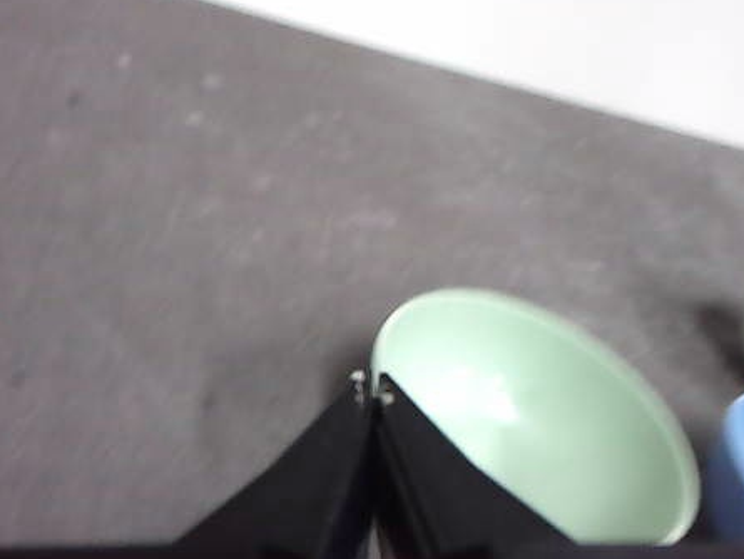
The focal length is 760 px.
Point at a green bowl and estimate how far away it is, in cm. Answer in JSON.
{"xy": [539, 404], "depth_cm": 36.0}
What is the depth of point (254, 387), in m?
0.339
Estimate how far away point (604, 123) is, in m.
0.918
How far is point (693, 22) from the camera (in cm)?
87.9
